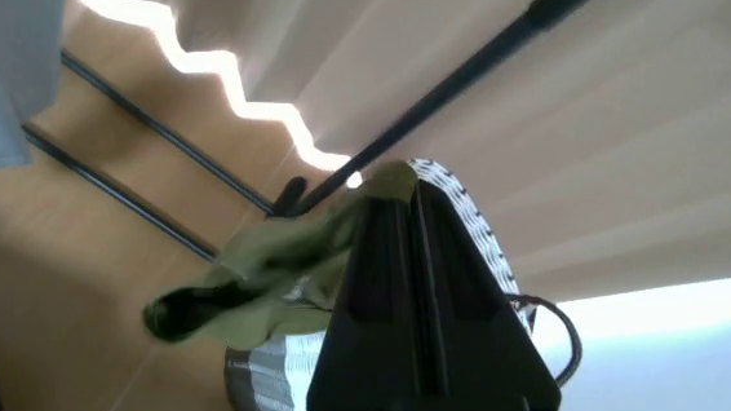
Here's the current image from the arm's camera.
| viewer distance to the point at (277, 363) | 57.3 centimetres. |
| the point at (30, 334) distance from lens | 67.9 centimetres. |
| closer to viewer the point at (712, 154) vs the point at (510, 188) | The point at (712, 154). |
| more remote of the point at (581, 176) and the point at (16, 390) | The point at (581, 176). |
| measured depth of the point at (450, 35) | 65.3 centimetres. |
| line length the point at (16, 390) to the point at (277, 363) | 43.0 centimetres. |
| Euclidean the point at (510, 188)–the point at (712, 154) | 34.3 centimetres. |
